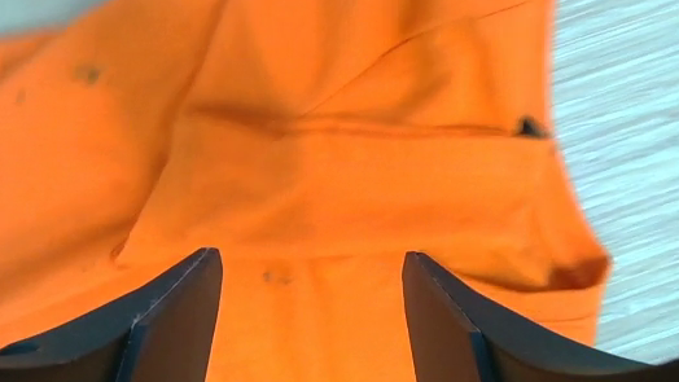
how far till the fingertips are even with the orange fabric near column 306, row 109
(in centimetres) 8 cm.
